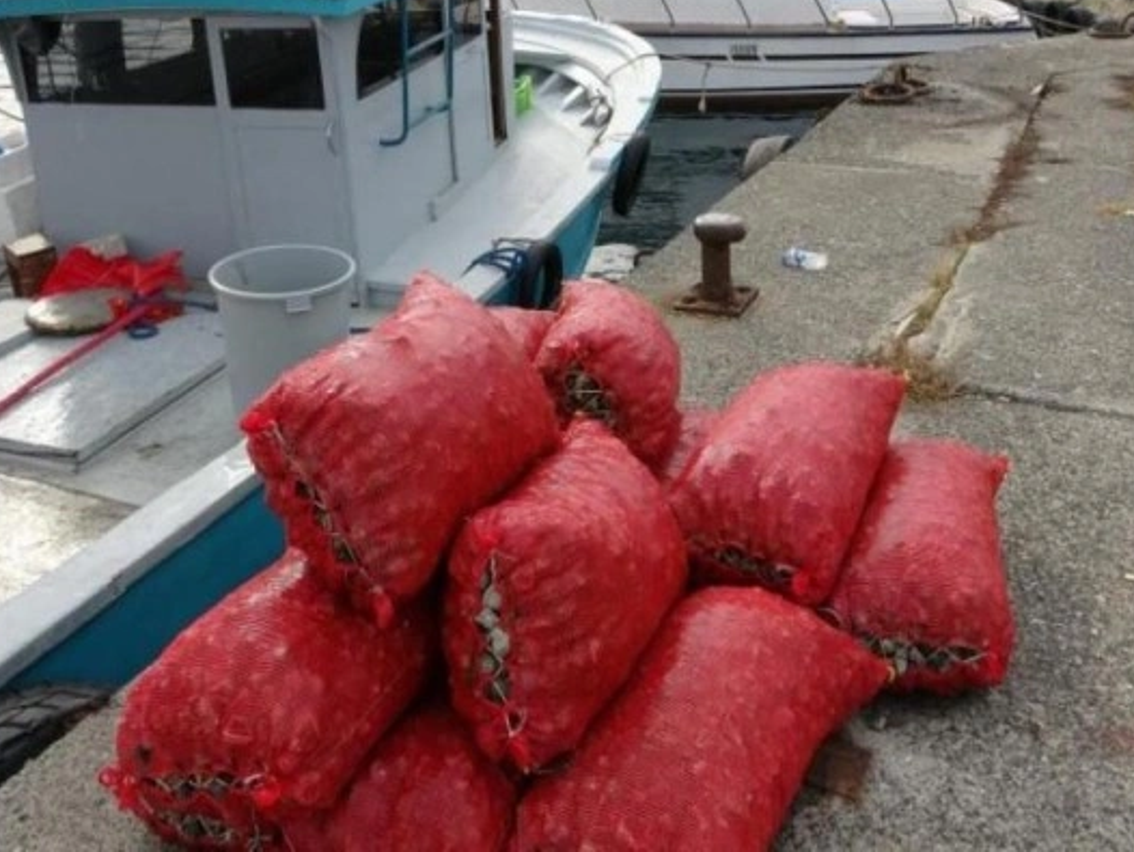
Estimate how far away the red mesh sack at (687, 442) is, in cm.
310.8
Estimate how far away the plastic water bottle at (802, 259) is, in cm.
534.8
